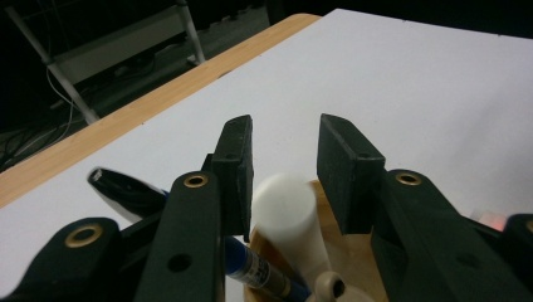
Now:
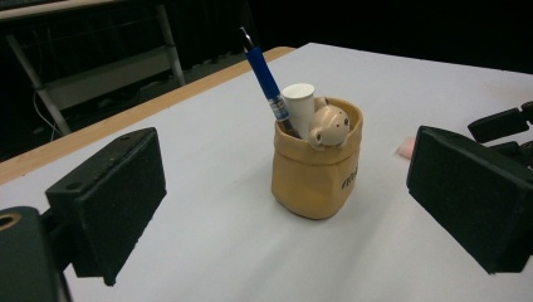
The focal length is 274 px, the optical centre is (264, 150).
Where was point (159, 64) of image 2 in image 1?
[171, 27]
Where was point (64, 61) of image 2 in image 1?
[74, 28]
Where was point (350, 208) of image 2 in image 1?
out of view
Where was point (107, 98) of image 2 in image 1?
[123, 66]
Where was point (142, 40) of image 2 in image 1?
[153, 0]
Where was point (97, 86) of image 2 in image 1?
[108, 56]
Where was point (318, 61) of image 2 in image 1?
[347, 39]
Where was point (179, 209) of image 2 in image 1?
out of view
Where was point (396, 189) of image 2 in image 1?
out of view
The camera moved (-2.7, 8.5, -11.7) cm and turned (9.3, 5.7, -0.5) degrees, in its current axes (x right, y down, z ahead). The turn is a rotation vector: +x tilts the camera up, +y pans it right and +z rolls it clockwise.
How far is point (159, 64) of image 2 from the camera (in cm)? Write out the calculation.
In image 1: (171, 27)
Lens distortion: small
Without the rotation = (171, 27) rotated by (-9.3, -5.7, 0.5) degrees = (147, 73)
Disparity in x = 147 − 159 = -12 px
Pixels from centre = 147 − 264 = -117 px
Depth = (focal length × move right − pixels from centre × move ahead) ÷ disparity = (274 × (-2.7) − (-117) × (-11.7)) ÷ (-12) = (-739.8 − 1368.9) ÷ (-12) = -2108.7 ÷ (-12) = 175.7 cm
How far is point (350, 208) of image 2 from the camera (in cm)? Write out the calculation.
In image 1: out of view, so can't triangulate
Depth by eye ≈ 24.4 cm
